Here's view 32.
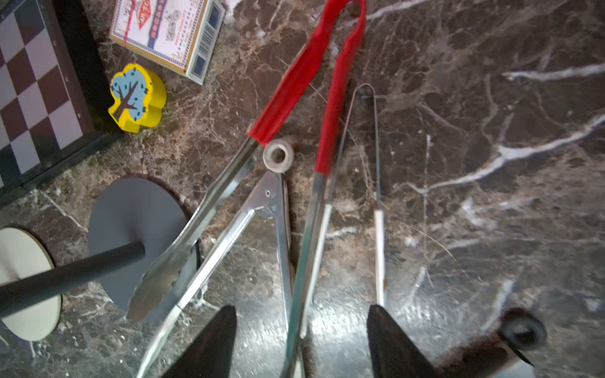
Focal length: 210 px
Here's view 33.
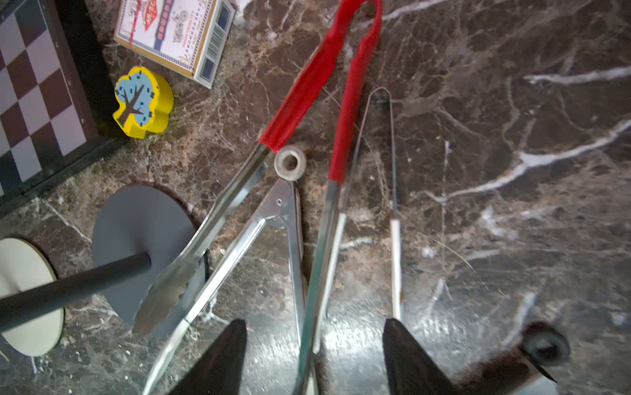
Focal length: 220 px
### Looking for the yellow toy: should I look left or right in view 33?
left

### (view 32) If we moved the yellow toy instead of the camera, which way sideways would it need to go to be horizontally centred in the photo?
right

